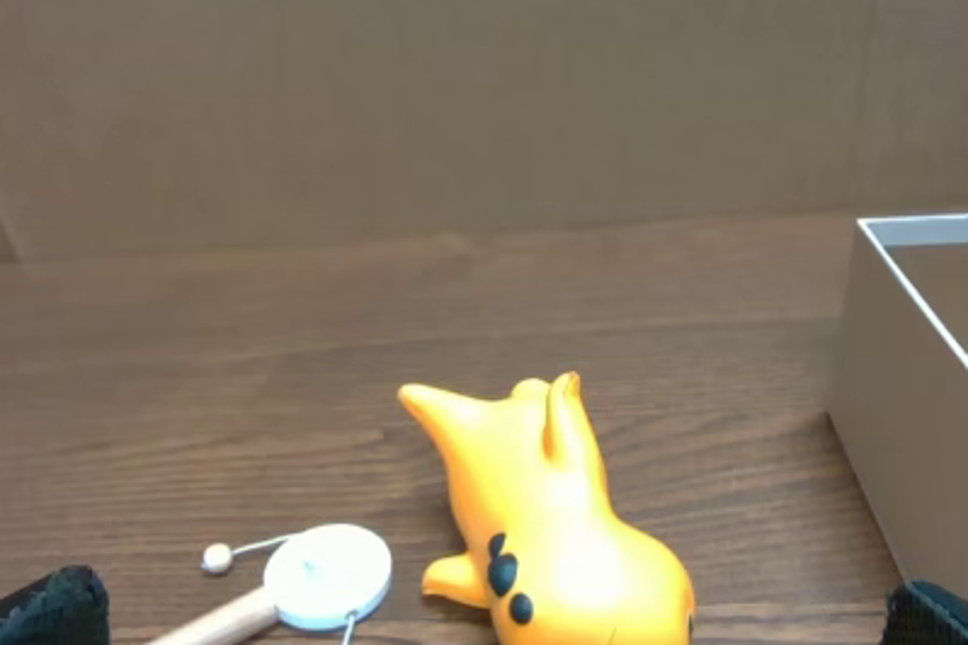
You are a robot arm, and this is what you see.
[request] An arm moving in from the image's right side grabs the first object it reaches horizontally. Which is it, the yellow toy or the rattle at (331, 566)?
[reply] the yellow toy
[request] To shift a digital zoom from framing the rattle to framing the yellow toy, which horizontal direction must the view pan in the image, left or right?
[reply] right
